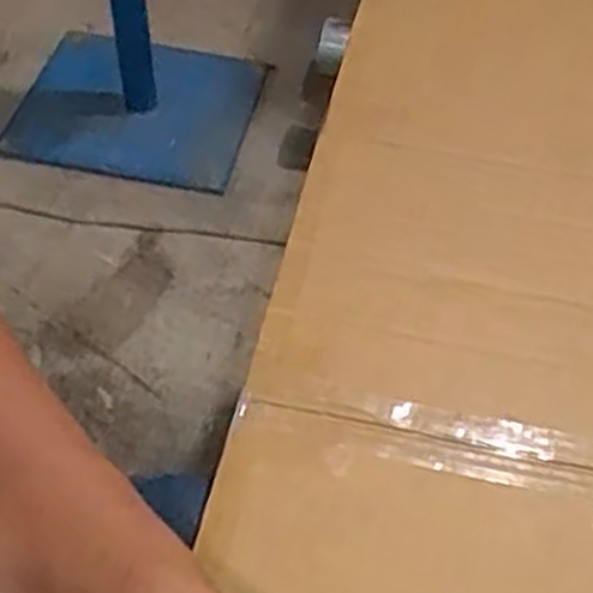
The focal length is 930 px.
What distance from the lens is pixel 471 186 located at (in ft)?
2.510

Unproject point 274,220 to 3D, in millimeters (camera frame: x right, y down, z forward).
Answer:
(-39, -140, 1678)

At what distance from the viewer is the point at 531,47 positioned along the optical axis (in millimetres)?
934

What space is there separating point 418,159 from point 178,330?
80.7 cm

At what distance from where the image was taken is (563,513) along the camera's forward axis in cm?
62.1

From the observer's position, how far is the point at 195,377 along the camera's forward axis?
149.3cm

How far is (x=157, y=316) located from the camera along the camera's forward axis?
1548 millimetres

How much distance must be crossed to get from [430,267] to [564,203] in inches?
5.62

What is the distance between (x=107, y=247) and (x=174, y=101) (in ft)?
1.223

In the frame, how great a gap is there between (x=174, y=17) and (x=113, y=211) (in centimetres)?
52.8

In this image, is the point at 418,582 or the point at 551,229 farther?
the point at 551,229

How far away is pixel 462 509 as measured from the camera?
62.3cm

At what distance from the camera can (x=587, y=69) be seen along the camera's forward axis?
0.901 metres

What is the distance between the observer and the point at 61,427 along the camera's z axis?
0.427m

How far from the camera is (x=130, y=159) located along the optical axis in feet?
5.841

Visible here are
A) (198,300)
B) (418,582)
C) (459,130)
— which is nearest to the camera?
(418,582)

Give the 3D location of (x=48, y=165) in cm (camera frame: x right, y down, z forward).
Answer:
(-46.5, -25.3, 177.8)

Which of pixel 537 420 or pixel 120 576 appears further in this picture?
pixel 537 420

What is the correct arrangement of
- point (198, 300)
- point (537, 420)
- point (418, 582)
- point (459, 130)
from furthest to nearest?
point (198, 300)
point (459, 130)
point (537, 420)
point (418, 582)

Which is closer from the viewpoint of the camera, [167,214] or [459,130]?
[459,130]

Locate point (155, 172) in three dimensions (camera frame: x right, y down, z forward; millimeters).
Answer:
(-263, -237, 1756)

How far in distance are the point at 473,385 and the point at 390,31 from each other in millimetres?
456

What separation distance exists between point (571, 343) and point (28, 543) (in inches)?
16.89
